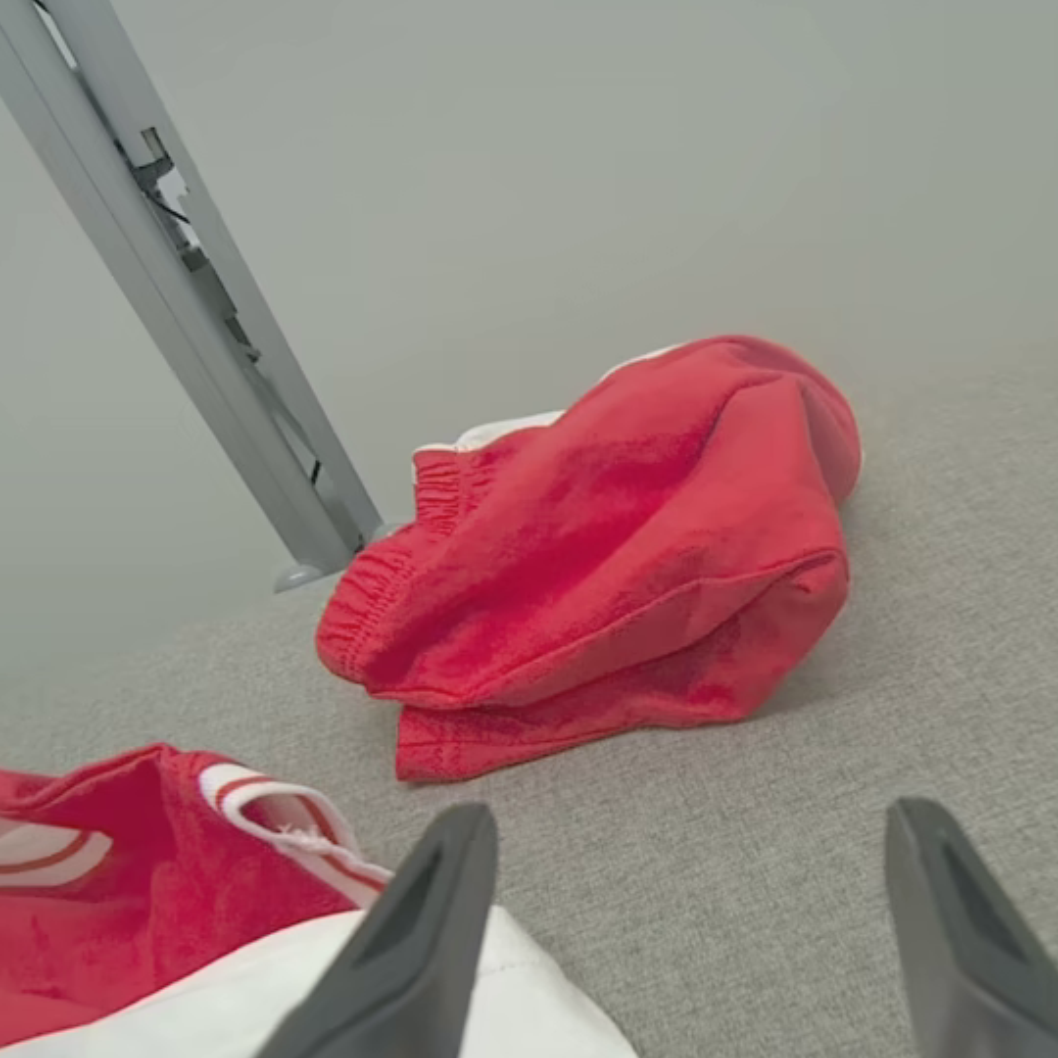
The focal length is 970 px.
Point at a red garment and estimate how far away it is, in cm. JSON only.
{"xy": [604, 592], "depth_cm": 22.7}
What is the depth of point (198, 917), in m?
0.206
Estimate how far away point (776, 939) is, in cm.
19.7
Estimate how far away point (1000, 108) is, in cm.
59.0
